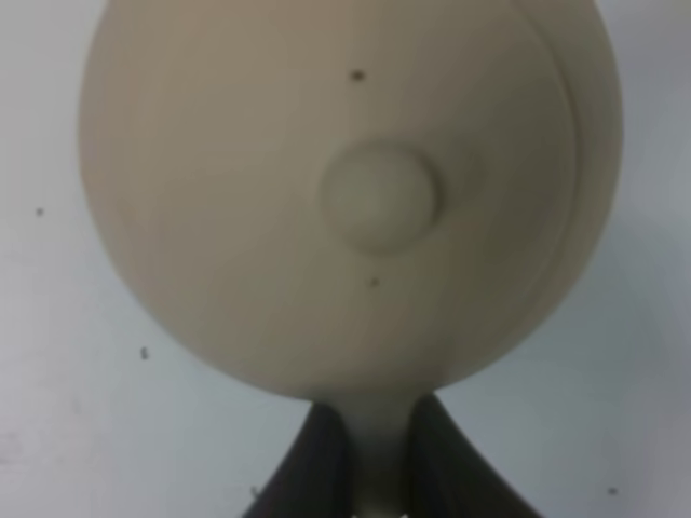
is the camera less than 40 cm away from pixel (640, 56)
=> yes
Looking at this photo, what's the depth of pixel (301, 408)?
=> 27.4 cm
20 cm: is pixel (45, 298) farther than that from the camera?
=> yes
